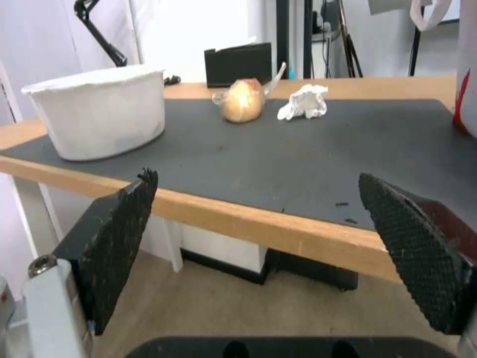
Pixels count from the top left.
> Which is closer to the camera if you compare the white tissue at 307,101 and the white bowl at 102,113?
white bowl
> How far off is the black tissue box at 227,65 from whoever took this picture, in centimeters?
84.1
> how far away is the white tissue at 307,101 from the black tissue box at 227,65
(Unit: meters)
0.459
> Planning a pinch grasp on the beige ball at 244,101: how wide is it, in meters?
0.084
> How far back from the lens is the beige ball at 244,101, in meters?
0.467
